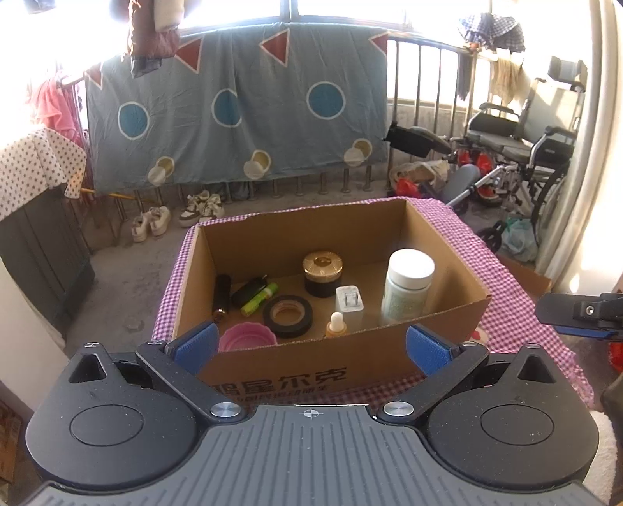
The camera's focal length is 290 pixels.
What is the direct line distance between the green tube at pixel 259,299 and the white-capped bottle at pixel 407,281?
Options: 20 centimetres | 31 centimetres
20 centimetres
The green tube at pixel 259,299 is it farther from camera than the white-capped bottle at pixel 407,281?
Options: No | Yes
Yes
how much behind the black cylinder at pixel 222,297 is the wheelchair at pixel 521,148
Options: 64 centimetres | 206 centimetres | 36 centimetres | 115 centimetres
64 centimetres
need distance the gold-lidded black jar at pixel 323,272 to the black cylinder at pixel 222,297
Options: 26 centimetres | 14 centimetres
14 centimetres
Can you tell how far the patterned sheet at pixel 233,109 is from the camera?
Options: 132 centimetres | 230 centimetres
132 centimetres
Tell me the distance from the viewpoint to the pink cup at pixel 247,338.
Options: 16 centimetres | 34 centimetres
34 centimetres
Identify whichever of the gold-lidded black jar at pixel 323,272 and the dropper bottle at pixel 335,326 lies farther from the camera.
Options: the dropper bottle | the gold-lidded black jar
the gold-lidded black jar
